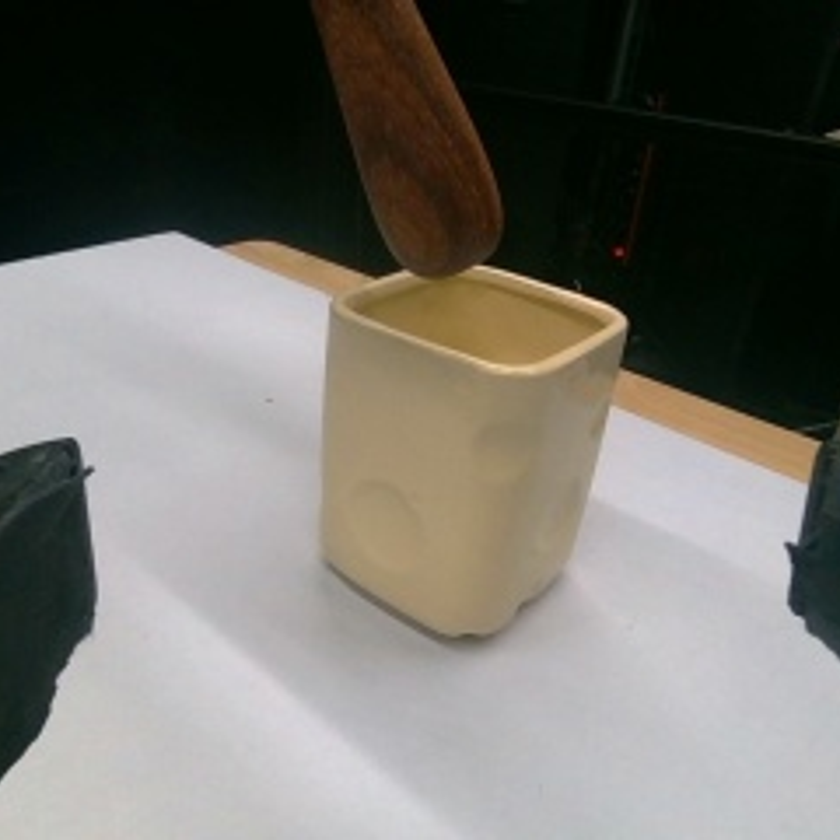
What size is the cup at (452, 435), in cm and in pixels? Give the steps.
Physical size: about 13.2 cm
Edge pixels: (410, 616), (491, 268)
Size in pixels = sqrt((491 - 410)^2 + (616 - 268)^2) = 357 px
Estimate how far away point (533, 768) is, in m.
0.226
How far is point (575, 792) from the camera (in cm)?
22.0
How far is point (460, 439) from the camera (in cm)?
22.5
